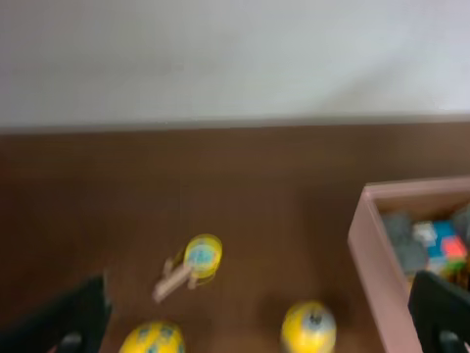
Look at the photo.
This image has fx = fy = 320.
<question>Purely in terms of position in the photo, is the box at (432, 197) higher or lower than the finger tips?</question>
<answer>Higher.</answer>
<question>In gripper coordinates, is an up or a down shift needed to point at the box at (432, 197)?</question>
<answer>Down.</answer>
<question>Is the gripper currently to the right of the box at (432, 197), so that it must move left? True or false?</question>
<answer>False.</answer>
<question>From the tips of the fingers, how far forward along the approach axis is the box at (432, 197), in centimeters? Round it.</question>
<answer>29 centimeters.</answer>
